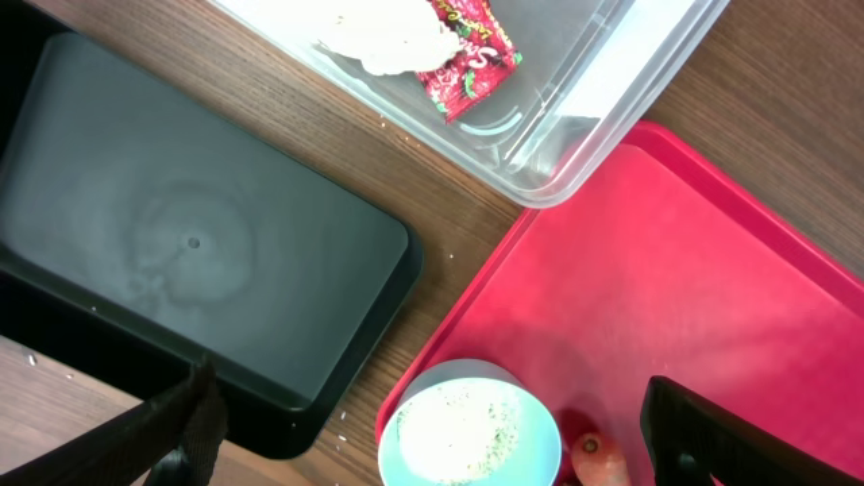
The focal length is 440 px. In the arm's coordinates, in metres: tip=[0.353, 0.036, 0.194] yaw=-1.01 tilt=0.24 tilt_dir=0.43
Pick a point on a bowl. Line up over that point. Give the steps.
Bowl: pixel (473, 380)
Spot straight below the gripper: (422, 227)
Error right in the image ≈ 0.034 m
Error up in the image ≈ -0.093 m
Image right, in the arm's axes = (cos(yaw), sin(yaw)) = (cos(-1.01), sin(-1.01)) = (0.532, -0.847)
Image up, in the arm's axes = (-sin(yaw), cos(yaw)) = (0.847, 0.532)
Move = error right × image right + error up × image up = 0.034 × (0.532, -0.847) + (-0.093) × (0.847, 0.532) = (-0.061, -0.078) m
New position = tip + move = (0.353, 0.036) + (-0.061, -0.078) = (0.292, -0.042) m
Length of the move = √((-0.061)² + (-0.078)²) = 0.099 m
Lined up to begin with (within 0.02 m)? 0.099 ≥ 0.02, so no
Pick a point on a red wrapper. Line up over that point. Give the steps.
Red wrapper: pixel (463, 81)
Spot straight below the gripper: (422, 227)
Error right in the image ≈ 0.024 m
Error up in the image ≈ 0.090 m
Image right, in the arm's axes = (cos(yaw), sin(yaw)) = (cos(-1.01), sin(-1.01)) = (0.532, -0.847)
Image up, in the arm's axes = (-sin(yaw), cos(yaw)) = (0.847, 0.532)
Move = error right × image right + error up × image up = 0.024 × (0.532, -0.847) + 0.090 × (0.847, 0.532) = (0.089, 0.028) m
New position = tip + move = (0.353, 0.036) + (0.089, 0.028) = (0.442, 0.064) m
Length of the move = √(0.089² + 0.028²) = 0.093 m
Lined up to begin with (within 0.02 m)? 0.093 ≥ 0.02, so no
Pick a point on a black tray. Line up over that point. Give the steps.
Black tray: pixel (191, 251)
Spot straight below the gripper: (422, 227)
Error right in the image ≈ -0.155 m
Error up in the image ≈ -0.017 m
Image right, in the arm's axes = (cos(yaw), sin(yaw)) = (cos(-1.01), sin(-1.01)) = (0.532, -0.847)
Image up, in the arm's axes = (-sin(yaw), cos(yaw)) = (0.847, 0.532)
Move = error right × image right + error up × image up = -0.155 × (0.532, -0.847) + (-0.017) × (0.847, 0.532) = (-0.097, 0.122) m
New position = tip + move = (0.353, 0.036) + (-0.097, 0.122) = (0.256, 0.158) m
Length of the move = √((-0.097)² + 0.122²) = 0.156 m
Lined up to begin with (within 0.02 m)? 0.156 ≥ 0.02, so no
